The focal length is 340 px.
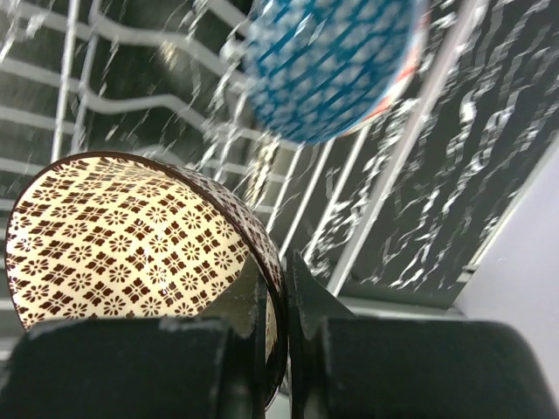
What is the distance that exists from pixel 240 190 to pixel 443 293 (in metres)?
0.390

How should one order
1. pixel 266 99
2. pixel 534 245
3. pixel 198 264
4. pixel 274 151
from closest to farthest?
pixel 198 264 < pixel 266 99 < pixel 274 151 < pixel 534 245

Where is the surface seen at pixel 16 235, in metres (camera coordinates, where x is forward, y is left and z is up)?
(0.133, 0.105, -0.009)

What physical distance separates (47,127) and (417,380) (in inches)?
10.99

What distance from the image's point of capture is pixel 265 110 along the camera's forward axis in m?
0.225

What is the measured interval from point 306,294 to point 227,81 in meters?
0.217

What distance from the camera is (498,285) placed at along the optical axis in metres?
0.570

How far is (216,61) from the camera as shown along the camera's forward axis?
25.5 centimetres

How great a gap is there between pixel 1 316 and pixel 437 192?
0.450 meters

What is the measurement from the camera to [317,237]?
375mm

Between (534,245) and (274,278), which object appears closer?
(274,278)

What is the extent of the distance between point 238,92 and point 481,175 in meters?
0.331

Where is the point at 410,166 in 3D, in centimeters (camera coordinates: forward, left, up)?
(37.6, -14.0, 5.2)

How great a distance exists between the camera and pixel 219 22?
0.800 feet

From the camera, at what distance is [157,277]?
16.9 cm

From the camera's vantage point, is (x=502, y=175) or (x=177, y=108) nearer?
(x=177, y=108)

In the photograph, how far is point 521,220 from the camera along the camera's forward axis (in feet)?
1.835

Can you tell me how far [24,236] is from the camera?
0.444ft

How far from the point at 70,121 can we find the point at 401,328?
271mm

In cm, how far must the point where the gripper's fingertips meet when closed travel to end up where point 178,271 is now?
5.4

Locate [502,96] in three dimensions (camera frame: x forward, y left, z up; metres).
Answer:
(0.380, -0.247, 0.131)

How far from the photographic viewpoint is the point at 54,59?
21.9cm

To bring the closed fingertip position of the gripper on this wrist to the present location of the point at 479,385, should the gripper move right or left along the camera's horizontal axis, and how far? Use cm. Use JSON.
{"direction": "right", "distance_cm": 1.9}

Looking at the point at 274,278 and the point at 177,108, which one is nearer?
the point at 274,278

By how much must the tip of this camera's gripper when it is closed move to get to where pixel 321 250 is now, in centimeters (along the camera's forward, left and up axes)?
(23.6, -4.6, -2.2)

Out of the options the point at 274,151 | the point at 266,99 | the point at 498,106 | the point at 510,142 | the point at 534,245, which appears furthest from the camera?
the point at 534,245

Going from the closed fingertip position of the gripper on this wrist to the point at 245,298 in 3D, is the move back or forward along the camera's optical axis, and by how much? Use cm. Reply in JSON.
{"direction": "back", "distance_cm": 5.8}
